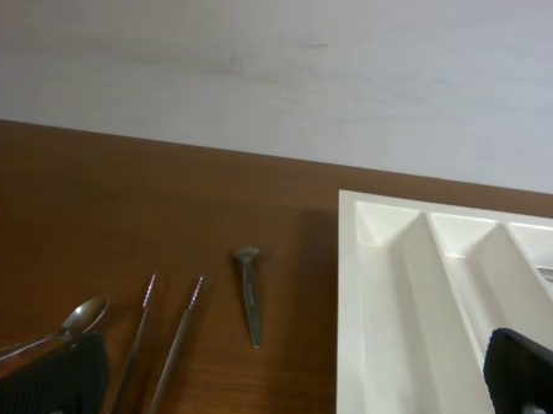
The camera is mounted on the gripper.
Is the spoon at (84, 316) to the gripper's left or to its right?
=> Left
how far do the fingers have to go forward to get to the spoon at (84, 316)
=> 17 centimeters
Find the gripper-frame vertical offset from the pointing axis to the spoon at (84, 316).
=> 14 centimeters down
